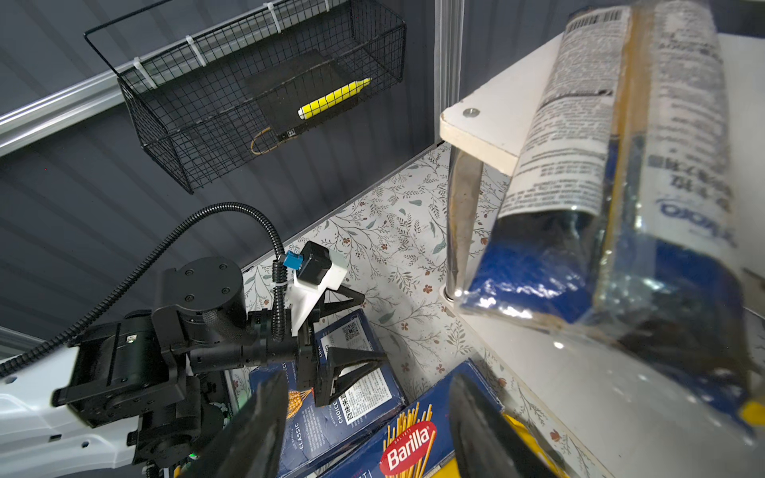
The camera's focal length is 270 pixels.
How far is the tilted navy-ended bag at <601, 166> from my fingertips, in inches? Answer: About 5.2 in
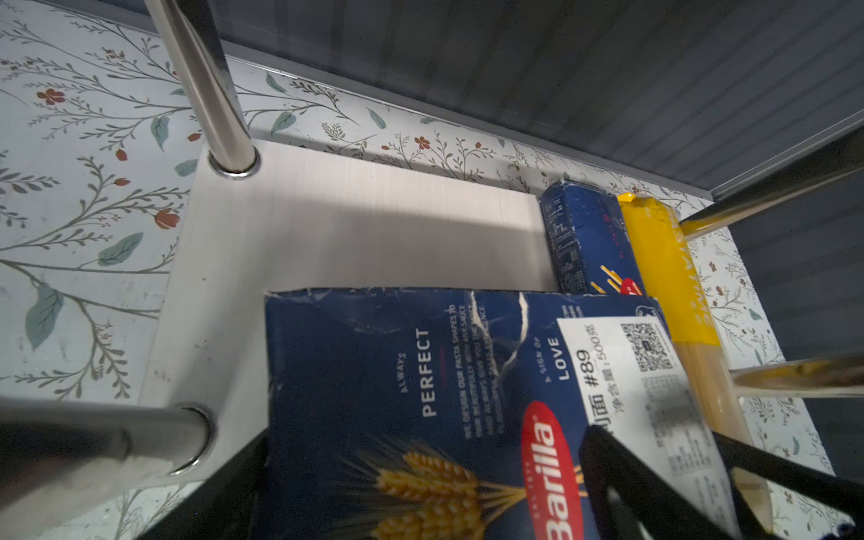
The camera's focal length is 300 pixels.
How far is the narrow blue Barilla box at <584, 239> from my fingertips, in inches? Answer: About 8.6 in
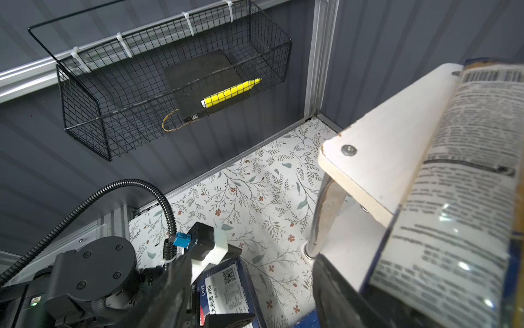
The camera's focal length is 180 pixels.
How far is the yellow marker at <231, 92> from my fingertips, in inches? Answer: About 11.6 in
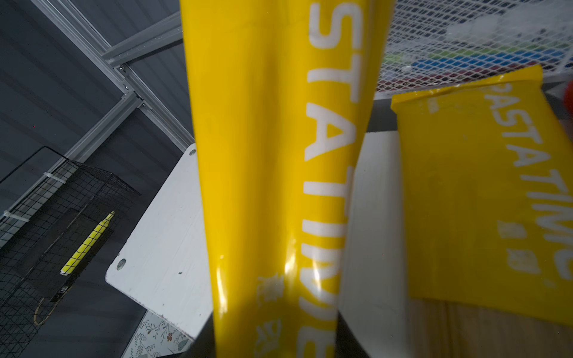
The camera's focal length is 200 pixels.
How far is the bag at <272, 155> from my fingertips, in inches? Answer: About 2.6 in
